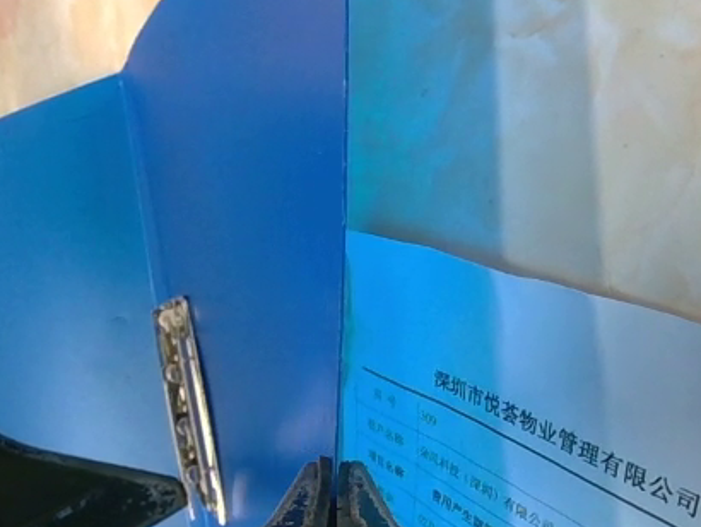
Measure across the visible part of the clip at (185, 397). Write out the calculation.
Physical size ≈ 9.1 cm
Opposite edges: (168, 302), (206, 508)
Size in pixels = √((206 − 168)² + (508 − 302)²) = 209 px
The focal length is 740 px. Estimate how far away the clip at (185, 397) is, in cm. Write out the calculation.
Distance from the camera = focal length × physical size / size in pixels = 740 × 9.1 / 209 = 32.2 cm
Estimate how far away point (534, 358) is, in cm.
16.2
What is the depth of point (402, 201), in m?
0.19
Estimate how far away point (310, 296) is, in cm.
22.7
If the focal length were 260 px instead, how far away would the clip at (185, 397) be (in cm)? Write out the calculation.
Distance from the camera = focal length × physical size / size in pixels = 260 × 9.1 / 209 = 11.3 cm
